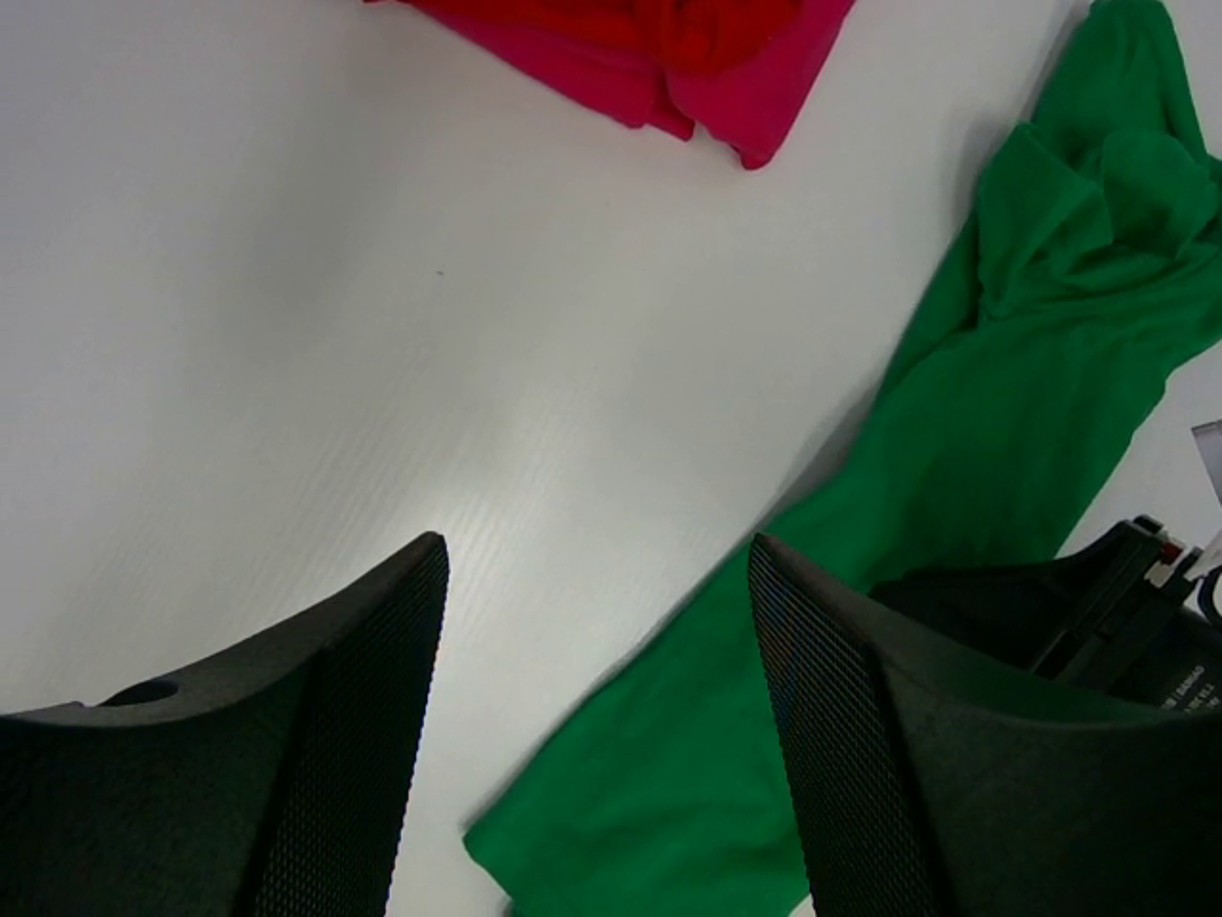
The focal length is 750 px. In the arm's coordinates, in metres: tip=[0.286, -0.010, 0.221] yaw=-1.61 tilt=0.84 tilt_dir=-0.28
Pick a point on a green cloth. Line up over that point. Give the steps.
Green cloth: at (1075, 291)
Going straight down, the gripper lands at: (484, 472)
Offset right in the image ≈ 0.297 m
Offset up in the image ≈ 0.090 m
Image right, in the arm's axes = (cos(yaw), sin(yaw)) = (cos(-1.61), sin(-1.61)) = (-0.039, -0.999)
Image up, in the arm's axes = (-sin(yaw), cos(yaw)) = (0.999, -0.039)
Move = offset right × image right + offset up × image up = 0.297 × (-0.039, -0.999) + 0.090 × (0.999, -0.039) = (0.078, -0.300) m
Target = tip + move = (0.286, -0.010) + (0.078, -0.300) = (0.364, -0.310) m
Distance to move = √(0.078² + (-0.300)²) = 0.310 m
Lined up before the move (within 0.02 m)? 0.310 ≥ 0.02, so no
